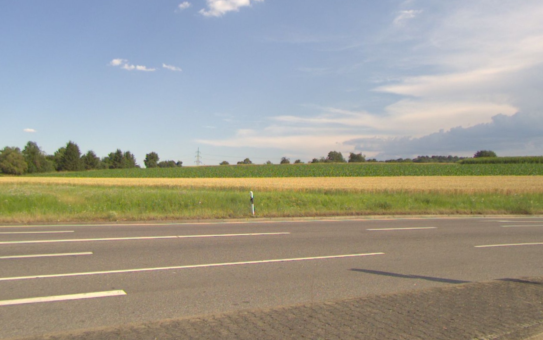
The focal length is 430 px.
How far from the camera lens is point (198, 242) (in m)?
10.3

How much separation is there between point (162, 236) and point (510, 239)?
9.32 metres

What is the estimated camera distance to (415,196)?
2471 centimetres

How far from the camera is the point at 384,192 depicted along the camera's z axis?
81.8 feet

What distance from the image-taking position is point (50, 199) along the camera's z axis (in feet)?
55.4

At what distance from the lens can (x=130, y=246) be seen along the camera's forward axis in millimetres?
9364

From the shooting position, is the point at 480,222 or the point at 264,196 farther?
the point at 264,196

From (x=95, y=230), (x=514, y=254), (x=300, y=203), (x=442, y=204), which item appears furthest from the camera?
(x=442, y=204)

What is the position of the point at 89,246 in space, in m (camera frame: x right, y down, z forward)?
(-4.03, 1.62, 9.13)

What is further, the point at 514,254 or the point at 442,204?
the point at 442,204

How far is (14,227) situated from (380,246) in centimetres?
1027

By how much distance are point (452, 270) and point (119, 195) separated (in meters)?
14.6

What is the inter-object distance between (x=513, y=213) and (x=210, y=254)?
18.2 m

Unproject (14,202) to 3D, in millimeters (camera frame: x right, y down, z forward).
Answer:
(-10156, 1212, 16063)

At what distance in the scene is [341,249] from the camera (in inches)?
388

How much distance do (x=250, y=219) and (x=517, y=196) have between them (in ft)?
57.8

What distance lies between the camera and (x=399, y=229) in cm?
1403

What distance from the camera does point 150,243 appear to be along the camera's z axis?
9.75m

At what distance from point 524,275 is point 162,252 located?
20.8ft

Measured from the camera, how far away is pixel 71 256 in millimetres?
7994

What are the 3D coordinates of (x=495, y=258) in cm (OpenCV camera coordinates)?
(449, 173, 922)

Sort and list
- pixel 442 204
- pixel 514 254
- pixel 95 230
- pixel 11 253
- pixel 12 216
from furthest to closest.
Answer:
pixel 442 204, pixel 12 216, pixel 95 230, pixel 514 254, pixel 11 253

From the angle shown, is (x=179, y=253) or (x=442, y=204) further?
(x=442, y=204)
